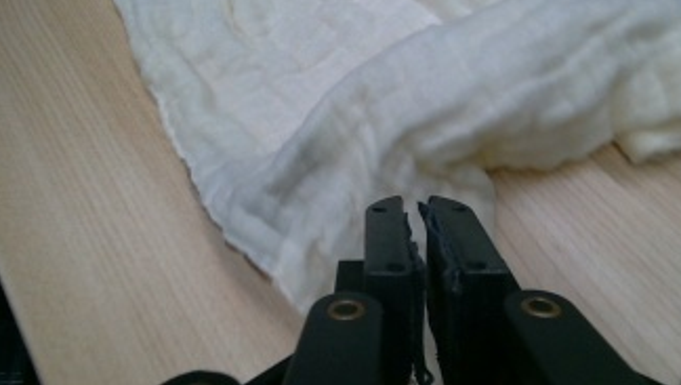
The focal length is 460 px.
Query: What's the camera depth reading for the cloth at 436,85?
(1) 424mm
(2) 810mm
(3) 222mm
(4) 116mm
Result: 4
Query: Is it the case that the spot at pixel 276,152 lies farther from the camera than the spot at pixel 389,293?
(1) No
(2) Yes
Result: 2
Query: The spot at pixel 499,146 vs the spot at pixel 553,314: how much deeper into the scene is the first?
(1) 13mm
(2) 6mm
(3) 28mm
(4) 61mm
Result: 4
